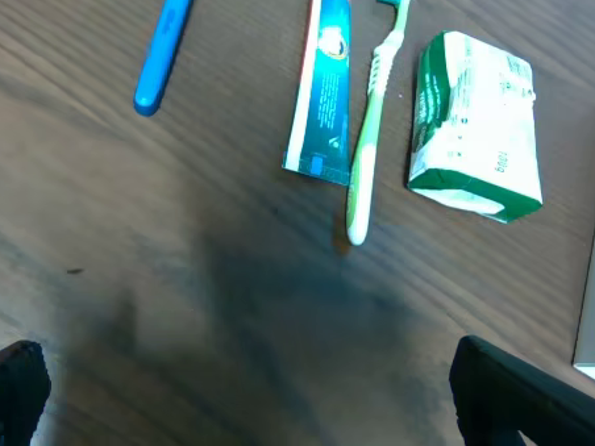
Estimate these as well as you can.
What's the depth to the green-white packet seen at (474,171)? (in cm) 18.4 centimeters
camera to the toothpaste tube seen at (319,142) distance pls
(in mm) 200 millimeters
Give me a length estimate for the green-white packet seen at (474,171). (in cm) 8.6 centimeters
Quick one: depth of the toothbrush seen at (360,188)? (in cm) 19.4 centimeters
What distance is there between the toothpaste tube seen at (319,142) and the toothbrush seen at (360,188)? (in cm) 2.9 centimeters
